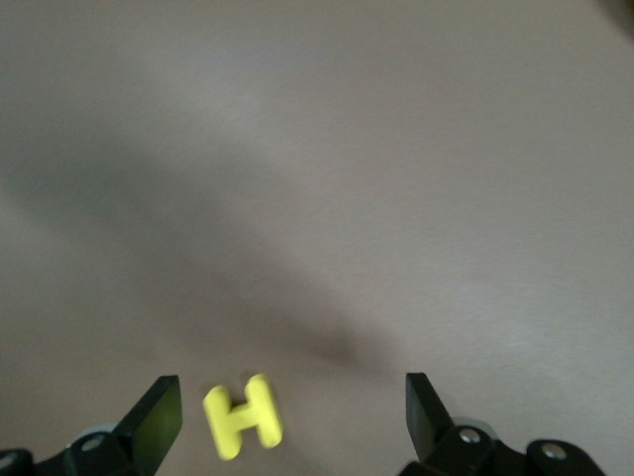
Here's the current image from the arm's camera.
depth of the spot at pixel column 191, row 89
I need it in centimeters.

19.2

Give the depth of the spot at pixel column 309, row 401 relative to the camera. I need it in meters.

0.186

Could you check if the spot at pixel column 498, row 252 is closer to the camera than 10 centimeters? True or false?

False.

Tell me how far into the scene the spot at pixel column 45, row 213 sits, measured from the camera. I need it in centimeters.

19.2

